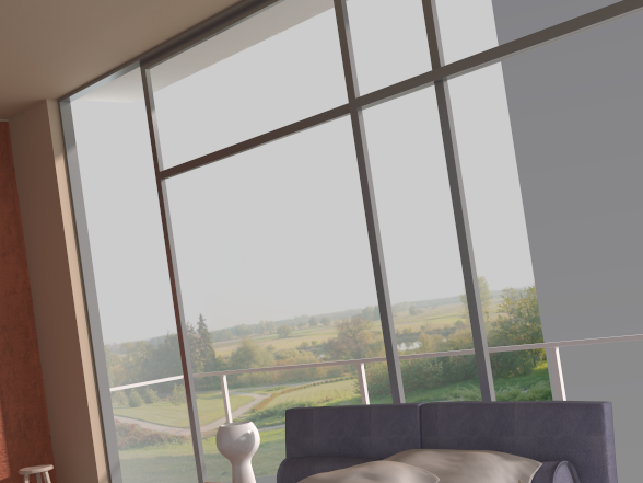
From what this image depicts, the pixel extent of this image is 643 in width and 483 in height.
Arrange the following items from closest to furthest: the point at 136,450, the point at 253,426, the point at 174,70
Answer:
the point at 253,426 < the point at 174,70 < the point at 136,450

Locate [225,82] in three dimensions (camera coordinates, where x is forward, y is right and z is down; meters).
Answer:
(24.02, -2.37, -3.90)

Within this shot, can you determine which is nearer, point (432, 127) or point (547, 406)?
point (547, 406)

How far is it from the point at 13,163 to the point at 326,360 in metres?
17.1

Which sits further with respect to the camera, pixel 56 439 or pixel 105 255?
pixel 105 255

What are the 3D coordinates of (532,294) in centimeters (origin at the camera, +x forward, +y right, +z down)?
(2435, 514, 130)

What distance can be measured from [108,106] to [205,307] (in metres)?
5.46

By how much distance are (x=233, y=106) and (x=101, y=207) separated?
4089 millimetres

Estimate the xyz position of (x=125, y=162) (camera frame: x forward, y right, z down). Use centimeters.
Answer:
(2359, -481, -194)

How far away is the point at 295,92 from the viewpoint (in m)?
24.2

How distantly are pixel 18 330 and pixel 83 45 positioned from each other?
232 cm

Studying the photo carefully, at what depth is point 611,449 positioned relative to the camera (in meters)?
3.56

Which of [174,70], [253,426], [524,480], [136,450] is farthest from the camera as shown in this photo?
[136,450]

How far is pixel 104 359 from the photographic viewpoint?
668 centimetres

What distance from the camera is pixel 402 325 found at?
943 inches

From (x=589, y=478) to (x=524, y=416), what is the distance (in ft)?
1.12

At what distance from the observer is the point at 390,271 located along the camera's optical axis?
24.0m

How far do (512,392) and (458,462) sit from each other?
21.0m

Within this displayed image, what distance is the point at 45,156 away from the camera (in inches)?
267

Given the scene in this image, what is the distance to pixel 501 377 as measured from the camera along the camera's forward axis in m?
24.1

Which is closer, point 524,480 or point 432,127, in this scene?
point 524,480

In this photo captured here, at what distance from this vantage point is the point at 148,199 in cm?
2357

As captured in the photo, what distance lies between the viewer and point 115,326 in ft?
76.2
